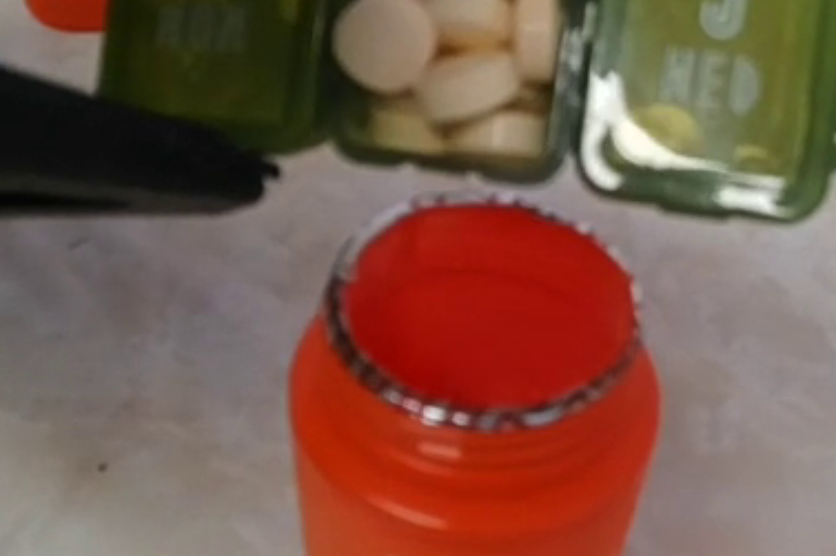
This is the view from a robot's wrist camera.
So which one is bigger in real life, the orange bottle or the pill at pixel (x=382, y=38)? the orange bottle
Image-space vertical direction needed to move the pill onto the orange bottle: up or down? down
